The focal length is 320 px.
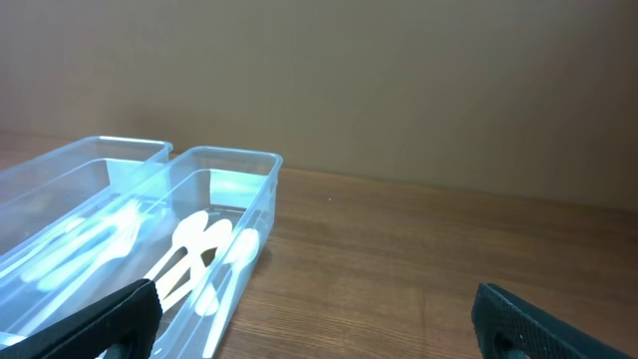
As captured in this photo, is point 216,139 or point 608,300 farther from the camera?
point 216,139

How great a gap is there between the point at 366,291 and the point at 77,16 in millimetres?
695

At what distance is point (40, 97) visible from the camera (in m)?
0.68

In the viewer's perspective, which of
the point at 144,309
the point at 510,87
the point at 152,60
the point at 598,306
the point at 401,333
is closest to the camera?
the point at 144,309

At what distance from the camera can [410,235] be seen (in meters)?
0.46

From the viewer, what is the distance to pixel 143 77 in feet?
2.05

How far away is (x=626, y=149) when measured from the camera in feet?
1.77

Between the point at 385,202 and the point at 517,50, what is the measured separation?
316mm

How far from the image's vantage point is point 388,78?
1.807ft

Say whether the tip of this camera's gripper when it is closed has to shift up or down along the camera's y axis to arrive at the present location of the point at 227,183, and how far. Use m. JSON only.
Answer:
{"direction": "up", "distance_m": 0.027}

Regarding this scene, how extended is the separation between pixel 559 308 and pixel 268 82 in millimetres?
531

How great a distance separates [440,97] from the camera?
0.55 metres

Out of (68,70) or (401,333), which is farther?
(68,70)

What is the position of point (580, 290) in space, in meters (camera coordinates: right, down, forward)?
(0.313, 0.133, 0.379)

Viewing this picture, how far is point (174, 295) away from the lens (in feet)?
1.05

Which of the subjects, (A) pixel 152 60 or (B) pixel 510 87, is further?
(A) pixel 152 60

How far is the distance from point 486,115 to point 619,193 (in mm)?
285

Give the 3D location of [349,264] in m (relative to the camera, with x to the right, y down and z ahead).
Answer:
(0.041, 0.105, 0.394)

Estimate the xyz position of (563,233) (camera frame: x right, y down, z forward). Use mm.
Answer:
(383, 86, 494)

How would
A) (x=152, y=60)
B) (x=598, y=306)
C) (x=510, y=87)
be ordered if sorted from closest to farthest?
(x=598, y=306) < (x=510, y=87) < (x=152, y=60)

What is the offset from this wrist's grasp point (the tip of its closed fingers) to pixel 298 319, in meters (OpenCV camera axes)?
(-0.017, 0.103, 0.219)

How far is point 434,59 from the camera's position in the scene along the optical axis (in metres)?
0.53

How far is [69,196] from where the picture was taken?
16.74 inches

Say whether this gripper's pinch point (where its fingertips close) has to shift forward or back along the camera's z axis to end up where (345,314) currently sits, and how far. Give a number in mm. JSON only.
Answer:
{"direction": "forward", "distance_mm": 228}

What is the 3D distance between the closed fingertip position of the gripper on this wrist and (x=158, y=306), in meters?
0.05

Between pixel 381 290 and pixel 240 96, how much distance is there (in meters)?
0.43

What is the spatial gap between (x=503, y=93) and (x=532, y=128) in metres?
0.08
